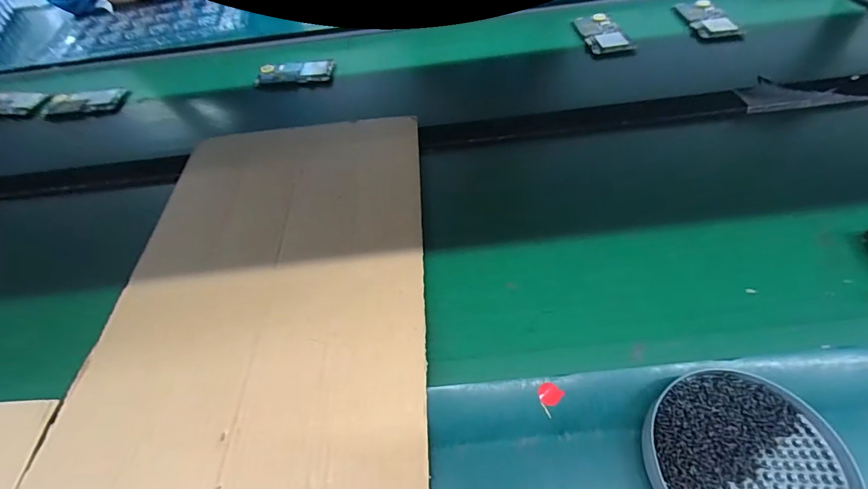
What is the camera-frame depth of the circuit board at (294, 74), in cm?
63.7
